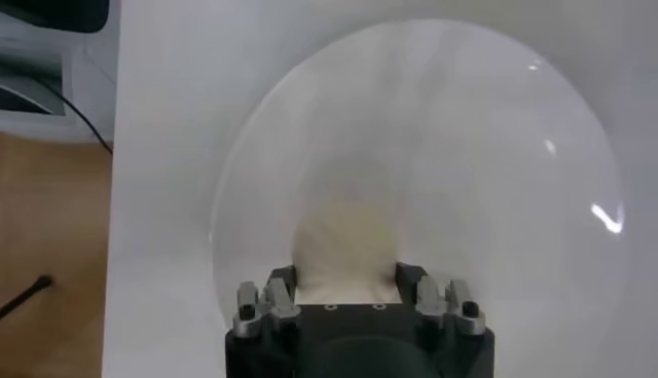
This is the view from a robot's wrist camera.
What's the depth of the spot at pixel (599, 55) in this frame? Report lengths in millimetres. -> 277
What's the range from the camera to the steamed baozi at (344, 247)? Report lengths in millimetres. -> 227
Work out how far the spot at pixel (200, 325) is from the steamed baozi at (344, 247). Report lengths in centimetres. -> 12.4
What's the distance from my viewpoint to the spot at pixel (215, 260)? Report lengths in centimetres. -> 22.7
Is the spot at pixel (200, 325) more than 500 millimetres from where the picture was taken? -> No.
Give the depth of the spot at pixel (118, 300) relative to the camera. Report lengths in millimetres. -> 239
